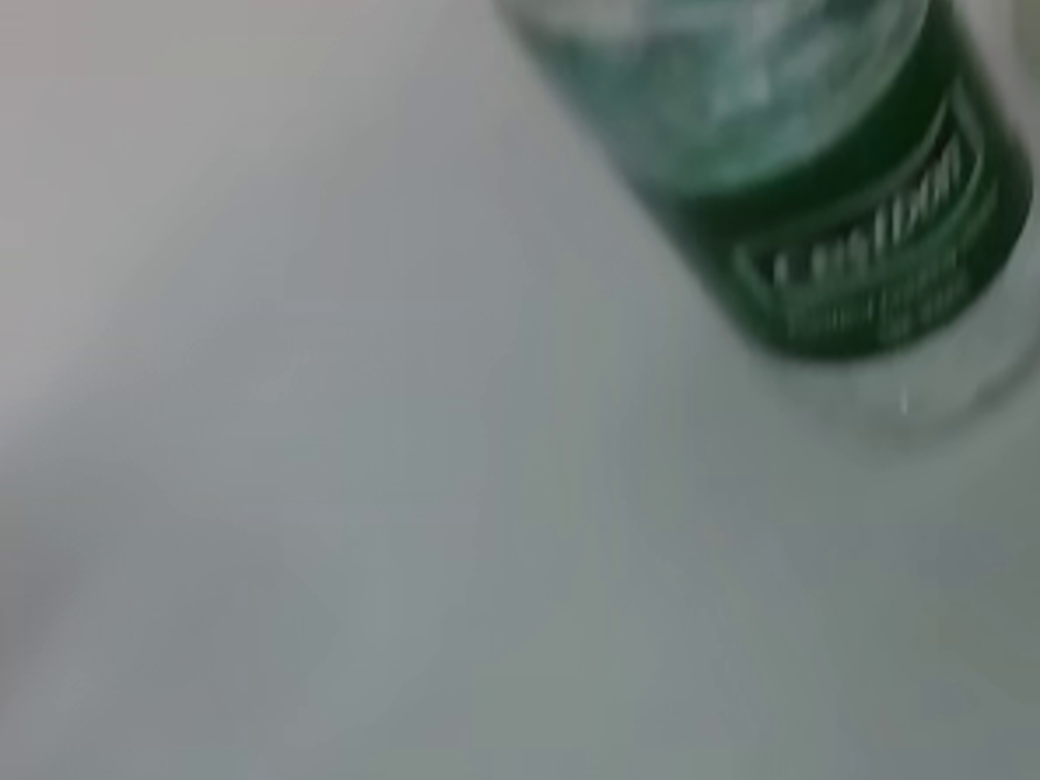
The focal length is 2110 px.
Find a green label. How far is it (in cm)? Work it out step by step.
Location: (856, 253)
Endpoints: (730, 308), (1001, 115)
Size in pixels = √((1001 - 730)² + (308 - 115)²) = 333 px
Actual size ≈ 5.2 cm
Distance from the camera = focal length × actual size / size in pixels = 2110 × 5.2 / 333 = 32.9 cm
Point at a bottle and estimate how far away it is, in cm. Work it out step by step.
Location: (740, 19)
Endpoints: (626, 174), (961, 23)
Size in pixels = √((961 - 626)² + (174 - 23)²) = 367 px
Actual size ≈ 5.5 cm
Distance from the camera = focal length × actual size / size in pixels = 2110 × 5.5 / 367 = 31.6 cm
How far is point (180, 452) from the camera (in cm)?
45.5
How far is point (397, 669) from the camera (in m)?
0.408
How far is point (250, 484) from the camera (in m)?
0.443
